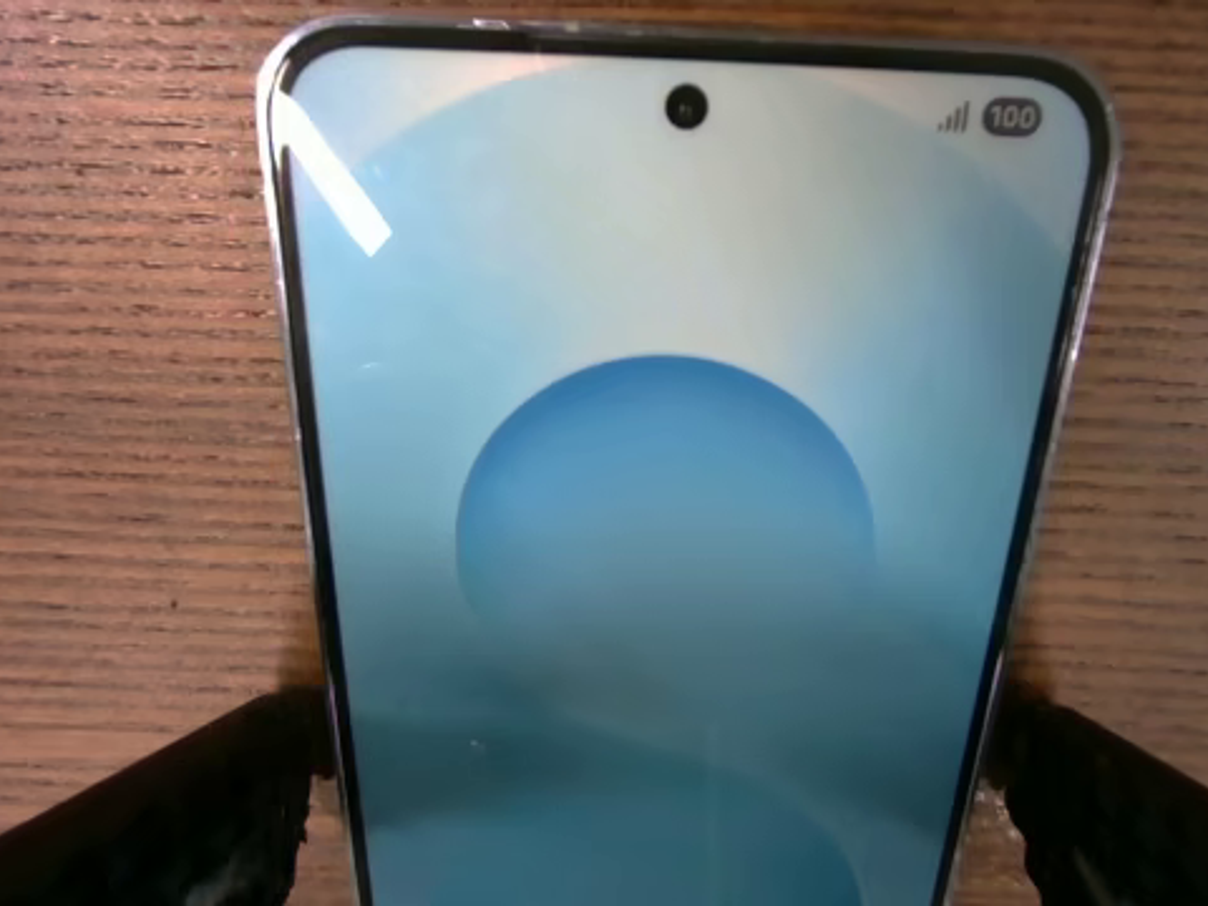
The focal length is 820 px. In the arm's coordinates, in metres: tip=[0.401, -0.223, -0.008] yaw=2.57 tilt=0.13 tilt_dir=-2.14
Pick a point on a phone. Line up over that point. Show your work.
Phone: pixel (685, 262)
Spot straight below the gripper: (665, 743)
Error right in the image ≈ 0.002 m
Error up in the image ≈ 0.055 m
Image right, in the arm's axes = (cos(yaw), sin(yaw)) = (cos(2.57), sin(2.57)) = (-0.841, 0.541)
Image up, in the arm's axes = (-sin(yaw), cos(yaw)) = (-0.541, -0.841)
Move = error right × image right + error up × image up = 0.002 × (-0.841, 0.541) + 0.055 × (-0.541, -0.841) = (-0.031, -0.045) m
New position = tip + move = (0.401, -0.223) + (-0.031, -0.045) = (0.370, -0.268) m
Length of the move = √((-0.031)² + (-0.045)²) = 0.055 m
Lined up before the move (within 0.02 m)? 0.055 ≥ 0.02, so no
